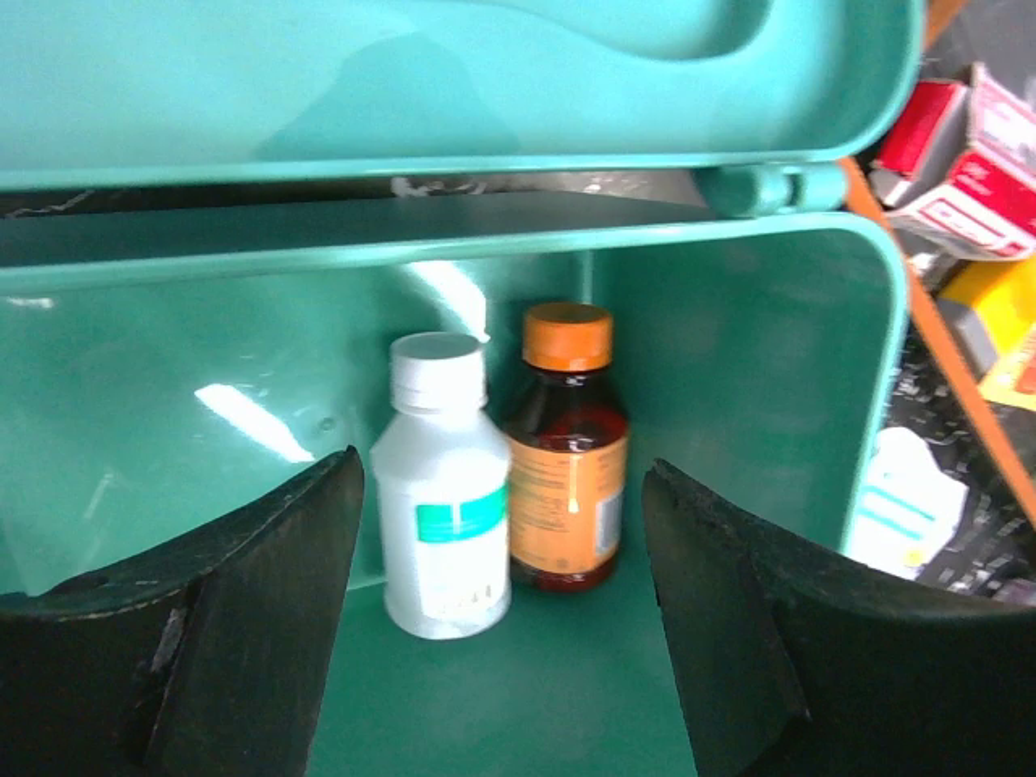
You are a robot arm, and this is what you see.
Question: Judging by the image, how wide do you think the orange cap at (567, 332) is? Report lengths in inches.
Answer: about 1.1 in

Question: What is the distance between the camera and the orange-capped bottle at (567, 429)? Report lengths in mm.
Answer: about 207 mm

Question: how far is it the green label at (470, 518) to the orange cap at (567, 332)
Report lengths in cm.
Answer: about 6.6 cm

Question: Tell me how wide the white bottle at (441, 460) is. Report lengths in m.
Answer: about 0.040 m

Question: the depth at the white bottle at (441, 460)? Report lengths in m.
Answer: about 0.195 m

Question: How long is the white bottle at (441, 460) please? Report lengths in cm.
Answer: about 10.3 cm

